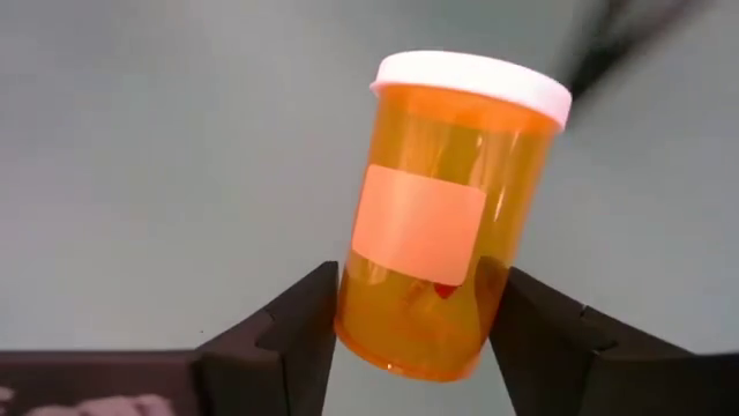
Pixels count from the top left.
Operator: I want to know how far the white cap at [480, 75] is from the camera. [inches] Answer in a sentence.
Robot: In this image, the depth of the white cap at [480, 75] is roughly 3 in.
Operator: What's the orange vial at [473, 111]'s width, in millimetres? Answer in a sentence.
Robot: The physical width of the orange vial at [473, 111] comes out to 36 mm.
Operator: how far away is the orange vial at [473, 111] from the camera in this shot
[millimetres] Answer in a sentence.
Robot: Measured from the camera, the orange vial at [473, 111] is 71 mm away.
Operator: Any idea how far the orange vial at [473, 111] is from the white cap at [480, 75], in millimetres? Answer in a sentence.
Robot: distance from the orange vial at [473, 111] to the white cap at [480, 75] is roughly 7 mm
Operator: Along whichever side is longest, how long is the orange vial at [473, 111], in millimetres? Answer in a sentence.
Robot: Tip to tip, the orange vial at [473, 111] measures about 65 mm.
